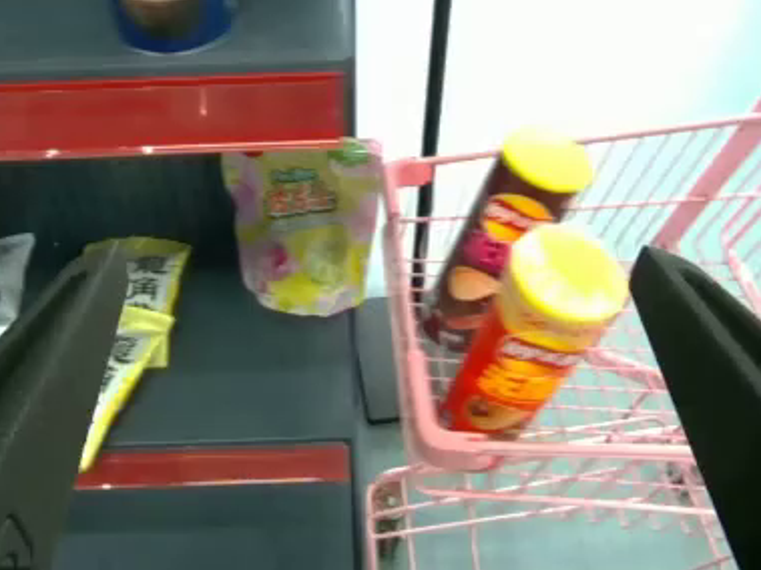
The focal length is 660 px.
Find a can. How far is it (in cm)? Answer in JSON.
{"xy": [561, 300], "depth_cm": 37.2}
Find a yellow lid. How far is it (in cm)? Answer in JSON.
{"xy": [549, 161], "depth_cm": 47.0}
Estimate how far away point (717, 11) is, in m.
2.309
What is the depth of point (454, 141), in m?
1.902
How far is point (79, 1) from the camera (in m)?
0.398
